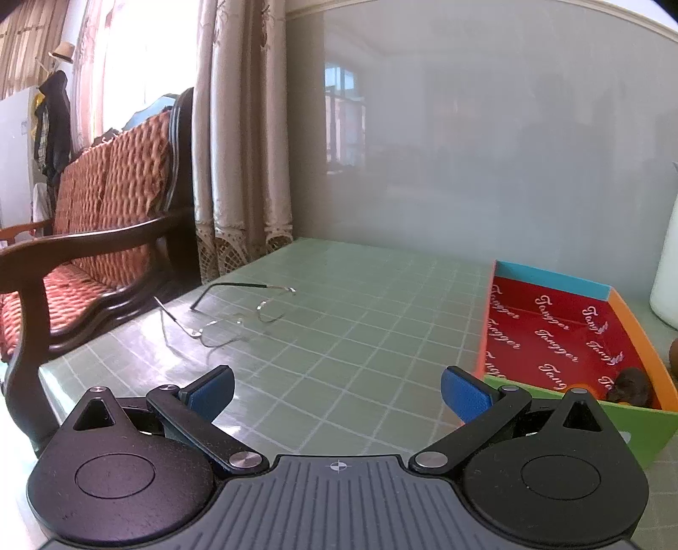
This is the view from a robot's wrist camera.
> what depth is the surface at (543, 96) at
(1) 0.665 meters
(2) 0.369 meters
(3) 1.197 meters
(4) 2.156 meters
2
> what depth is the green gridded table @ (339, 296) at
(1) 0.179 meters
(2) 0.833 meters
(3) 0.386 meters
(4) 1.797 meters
3
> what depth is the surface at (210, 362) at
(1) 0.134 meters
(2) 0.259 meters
2
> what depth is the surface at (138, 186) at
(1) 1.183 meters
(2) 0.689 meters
2
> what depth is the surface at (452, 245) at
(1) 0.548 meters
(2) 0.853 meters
1
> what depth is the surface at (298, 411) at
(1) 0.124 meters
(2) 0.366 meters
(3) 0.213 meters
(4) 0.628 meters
3
